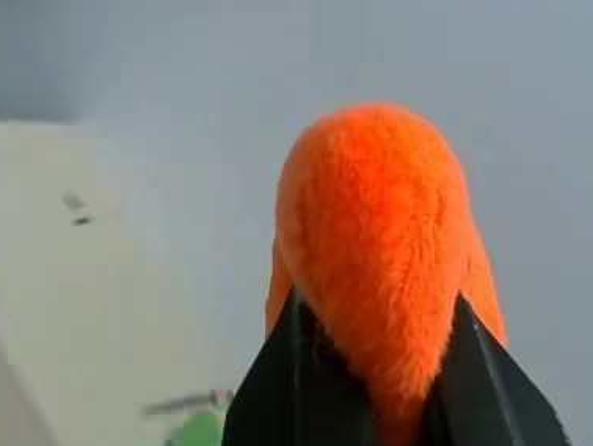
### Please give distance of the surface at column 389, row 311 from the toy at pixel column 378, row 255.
0.6 centimetres

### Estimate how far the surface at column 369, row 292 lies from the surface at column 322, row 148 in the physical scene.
1.9 centimetres

